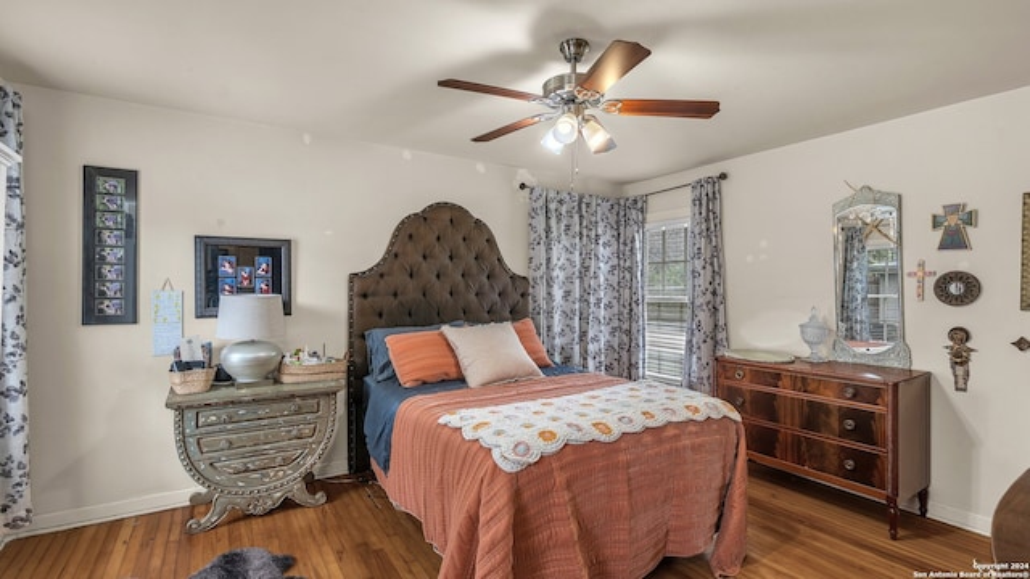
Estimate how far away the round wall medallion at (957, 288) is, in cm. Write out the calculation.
Edges: (932, 288), (982, 288)
Real span: about 27.9 cm
Span in pixels = 982 - 932 = 50 px
Focal length: about 490 px
Distance from the camera = focal length * real span / span in pixels = 490 * 27.9 / 50 = 273.4 cm
